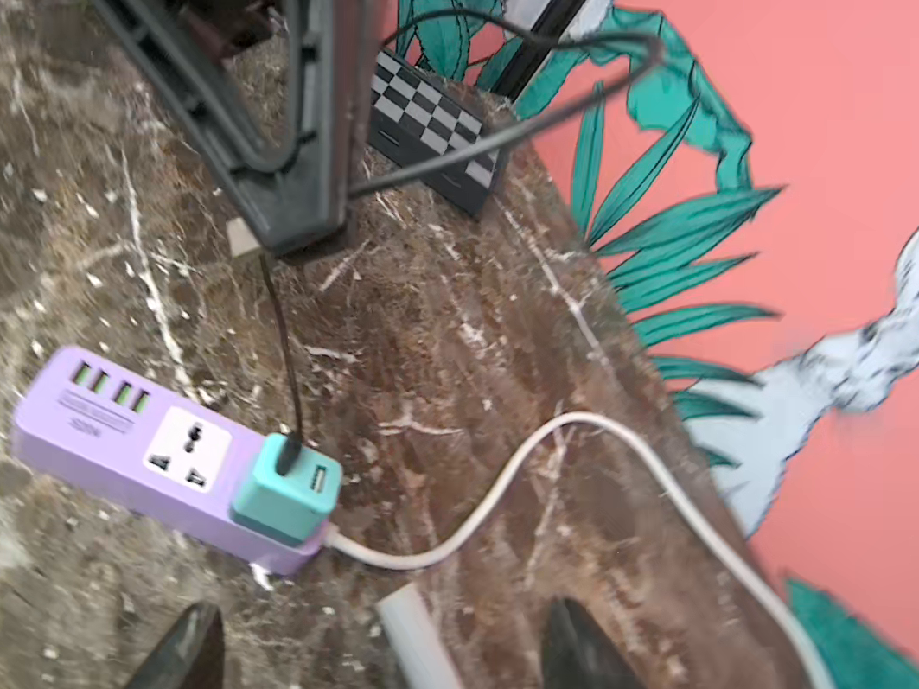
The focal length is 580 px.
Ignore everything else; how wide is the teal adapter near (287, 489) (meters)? 0.040
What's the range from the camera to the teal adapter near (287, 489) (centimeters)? 25.6
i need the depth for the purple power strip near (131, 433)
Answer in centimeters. 28.3
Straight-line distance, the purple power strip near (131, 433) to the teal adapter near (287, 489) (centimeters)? 8.6
